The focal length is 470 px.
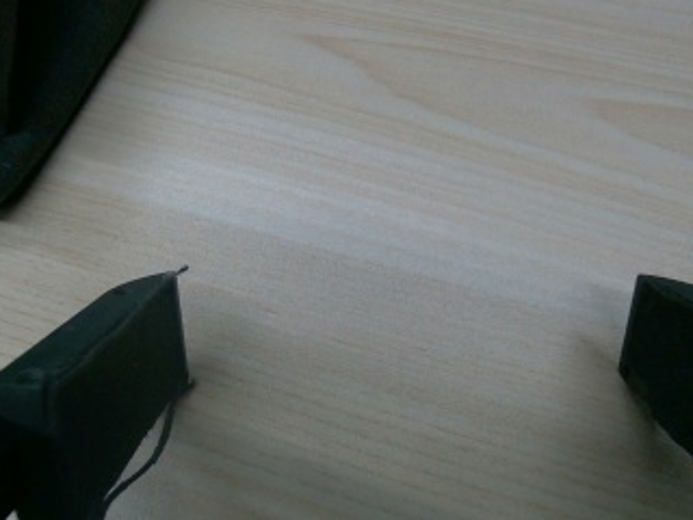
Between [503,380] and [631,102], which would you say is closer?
[503,380]

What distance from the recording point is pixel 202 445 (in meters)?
0.094

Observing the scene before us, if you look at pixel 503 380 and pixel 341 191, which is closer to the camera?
pixel 503 380

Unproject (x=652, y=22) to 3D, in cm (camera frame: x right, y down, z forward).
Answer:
(9.8, -7.6, 14.7)

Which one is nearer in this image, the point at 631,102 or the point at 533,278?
the point at 533,278

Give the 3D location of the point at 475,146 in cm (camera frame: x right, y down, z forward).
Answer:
(3.5, -3.1, 12.6)

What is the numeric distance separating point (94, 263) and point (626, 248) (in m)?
0.127

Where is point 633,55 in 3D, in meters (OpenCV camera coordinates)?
(0.088, -0.063, 0.140)

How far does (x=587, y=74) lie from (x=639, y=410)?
0.096 m

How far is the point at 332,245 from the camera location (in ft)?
0.370

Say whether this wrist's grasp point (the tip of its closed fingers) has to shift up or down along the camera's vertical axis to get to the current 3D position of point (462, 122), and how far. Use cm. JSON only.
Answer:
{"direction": "up", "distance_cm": 4.5}

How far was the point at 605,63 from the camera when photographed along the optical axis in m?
0.139

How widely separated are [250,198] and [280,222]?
1.1cm

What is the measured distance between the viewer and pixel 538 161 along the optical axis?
123 millimetres

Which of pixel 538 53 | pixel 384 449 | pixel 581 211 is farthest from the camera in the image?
pixel 538 53

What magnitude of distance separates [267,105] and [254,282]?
0.182 ft

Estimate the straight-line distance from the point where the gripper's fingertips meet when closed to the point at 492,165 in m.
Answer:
0.042

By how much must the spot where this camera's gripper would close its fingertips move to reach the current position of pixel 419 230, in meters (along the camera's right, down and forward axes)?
(0.006, -0.014, 0.002)

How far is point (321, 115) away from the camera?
13.2 cm

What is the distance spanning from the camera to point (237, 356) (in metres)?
0.102

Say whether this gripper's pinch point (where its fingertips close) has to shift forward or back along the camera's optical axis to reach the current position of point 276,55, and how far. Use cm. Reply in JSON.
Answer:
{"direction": "forward", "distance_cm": 3.2}

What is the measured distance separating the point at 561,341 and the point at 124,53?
14.9cm

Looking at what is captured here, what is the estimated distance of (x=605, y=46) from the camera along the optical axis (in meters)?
0.142

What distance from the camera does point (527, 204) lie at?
117 mm

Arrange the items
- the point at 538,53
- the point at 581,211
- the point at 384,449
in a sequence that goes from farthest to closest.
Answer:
the point at 538,53 → the point at 581,211 → the point at 384,449

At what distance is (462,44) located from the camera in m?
0.144

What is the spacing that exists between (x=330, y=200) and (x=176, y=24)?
86 mm
